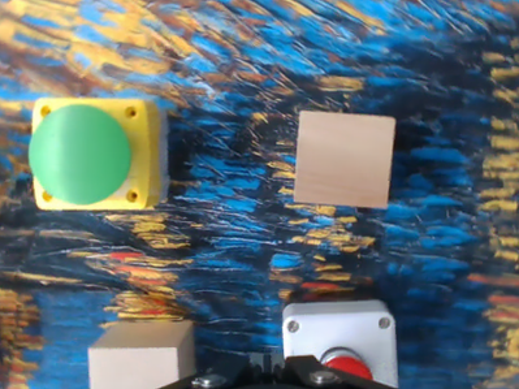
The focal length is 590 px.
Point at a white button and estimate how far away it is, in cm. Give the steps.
Location: (338, 344)
Opposite edges: (282, 343), (396, 343)
Span in the image = 396 - 282 = 114 px
True span ≈ 7.1 cm
Distance = focal length * true span / span in the image = 590 * 7.1 / 114 = 36.7 cm
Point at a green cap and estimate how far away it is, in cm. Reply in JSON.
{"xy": [82, 148], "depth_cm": 34.9}
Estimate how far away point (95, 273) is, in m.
0.44
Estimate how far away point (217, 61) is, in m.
0.43
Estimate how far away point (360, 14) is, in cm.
42.0
